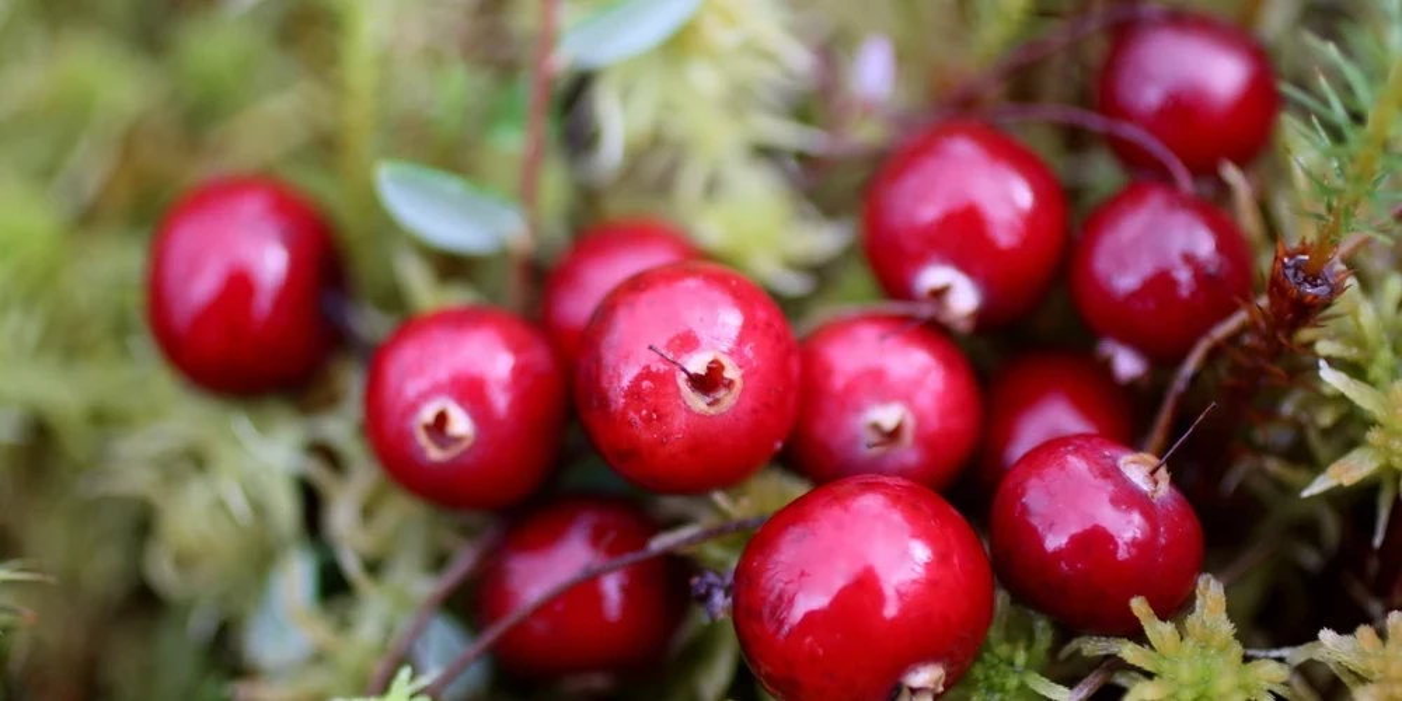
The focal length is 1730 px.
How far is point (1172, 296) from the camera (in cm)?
9.1
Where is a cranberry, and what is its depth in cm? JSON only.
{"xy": [687, 377], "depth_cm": 8.4}
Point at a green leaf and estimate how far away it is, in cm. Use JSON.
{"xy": [447, 209], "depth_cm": 10.5}
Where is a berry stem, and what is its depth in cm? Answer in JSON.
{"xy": [1098, 126], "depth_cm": 10.1}
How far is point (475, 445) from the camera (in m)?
0.091
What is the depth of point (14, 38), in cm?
12.3
